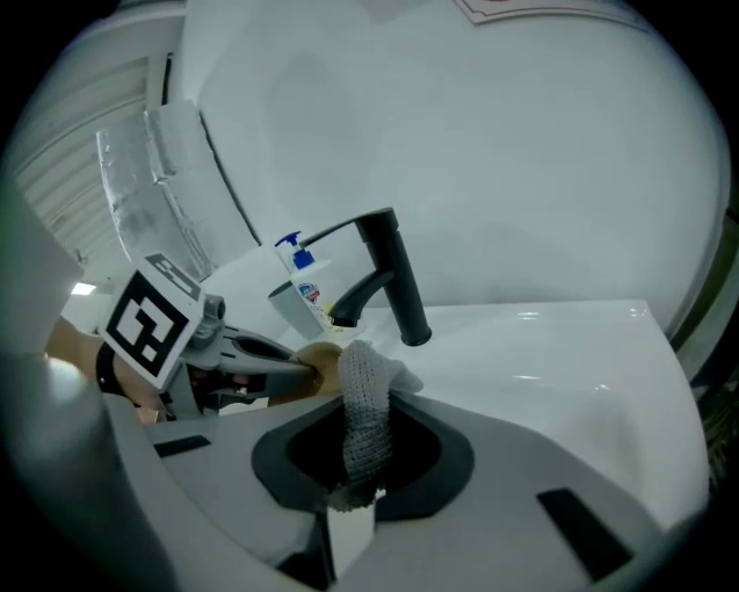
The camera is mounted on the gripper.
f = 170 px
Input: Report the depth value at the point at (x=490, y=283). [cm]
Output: 24 centimetres.
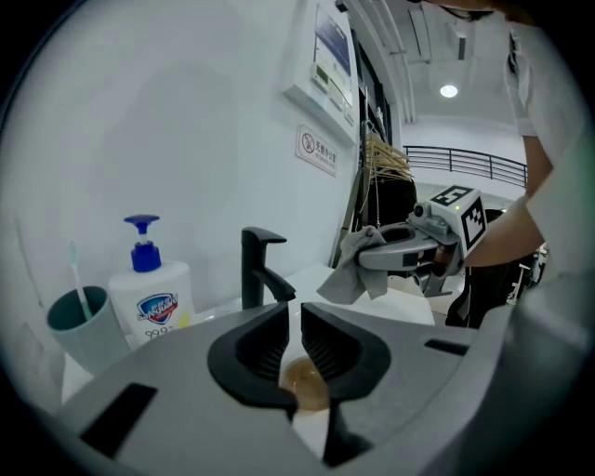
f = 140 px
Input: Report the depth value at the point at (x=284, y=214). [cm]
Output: 39 centimetres.
